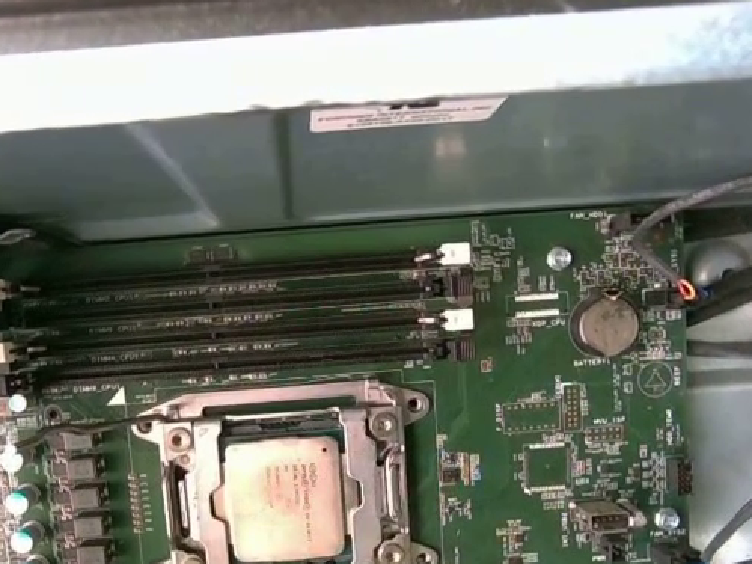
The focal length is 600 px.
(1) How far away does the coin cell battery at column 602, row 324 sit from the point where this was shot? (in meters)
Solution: That's 0.199 m.
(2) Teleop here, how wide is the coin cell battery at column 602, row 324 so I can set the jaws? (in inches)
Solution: Best guess: 0.9 in.
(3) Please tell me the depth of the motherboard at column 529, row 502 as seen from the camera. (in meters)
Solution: That's 0.211 m.
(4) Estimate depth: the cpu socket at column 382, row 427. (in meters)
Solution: The camera is 0.202 m from the cpu socket at column 382, row 427.
